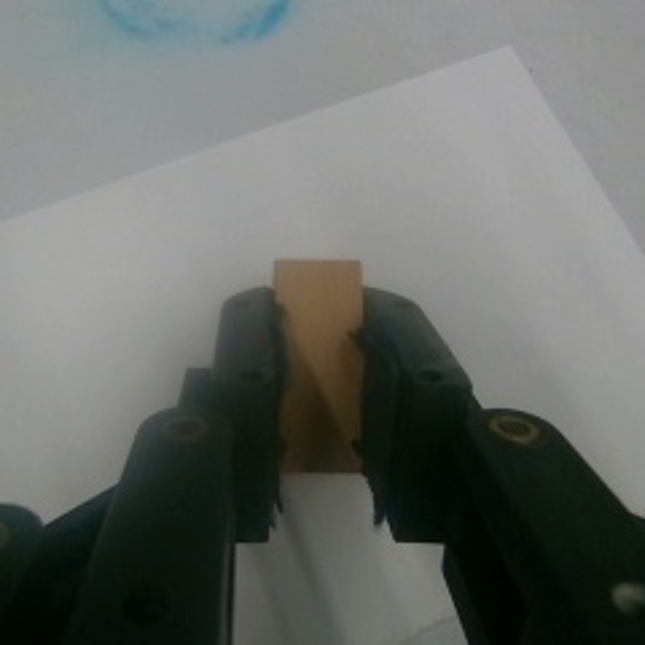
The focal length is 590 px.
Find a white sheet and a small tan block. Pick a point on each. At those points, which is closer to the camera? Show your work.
White sheet: pixel (103, 310), depth ≈ 12.0 cm
Small tan block: pixel (318, 364), depth ≈ 9.4 cm
Comparison: 9.4 < 12.0
Answer: small tan block
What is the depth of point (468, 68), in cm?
13.9
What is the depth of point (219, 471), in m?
0.065
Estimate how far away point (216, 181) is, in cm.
12.9
